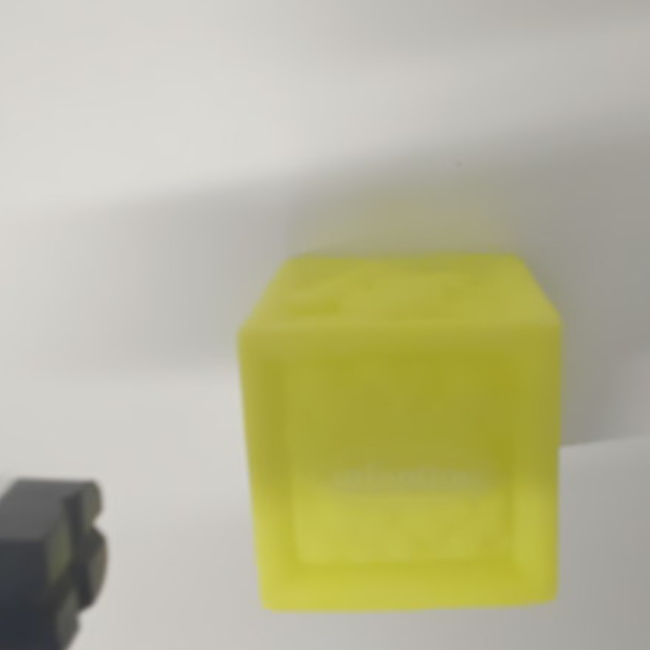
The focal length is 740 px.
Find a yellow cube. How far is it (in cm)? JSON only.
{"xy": [403, 374], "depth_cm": 12.4}
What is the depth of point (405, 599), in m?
0.134
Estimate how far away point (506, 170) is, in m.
0.165
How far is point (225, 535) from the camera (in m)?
0.191
